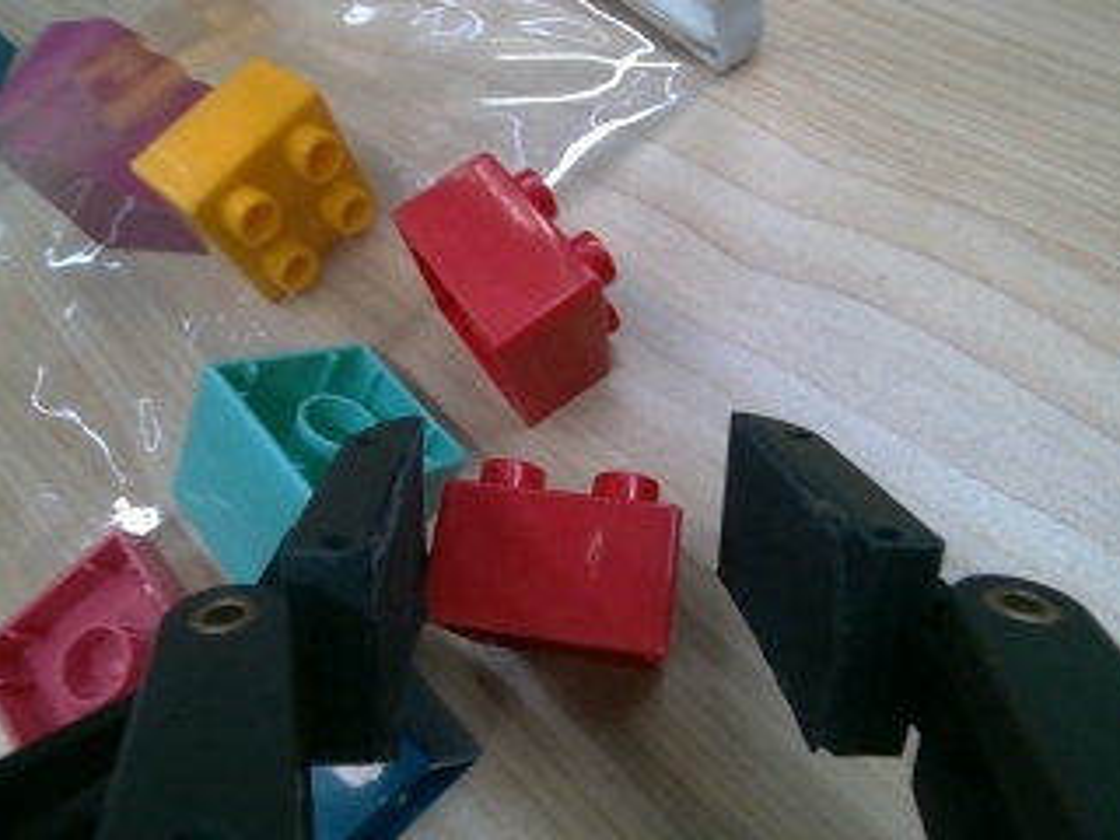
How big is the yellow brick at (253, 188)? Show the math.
Actual span ≈ 3.0 cm
Edge pixels: (209, 236), (326, 111)
Apparent span = sqrt((326 - 209)^2 + (236 - 111)^2) = 171 px
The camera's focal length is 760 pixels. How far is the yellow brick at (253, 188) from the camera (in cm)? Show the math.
Depth = focal length * actual span / apparent span = 760 * 3.0 / 171 = 13.3 cm
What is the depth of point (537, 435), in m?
0.135
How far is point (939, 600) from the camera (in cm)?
6.8
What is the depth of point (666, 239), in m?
0.145
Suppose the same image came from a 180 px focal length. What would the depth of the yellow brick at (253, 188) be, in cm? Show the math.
Depth = focal length * actual span / apparent span = 180 * 3.0 / 171 = 3.2 cm
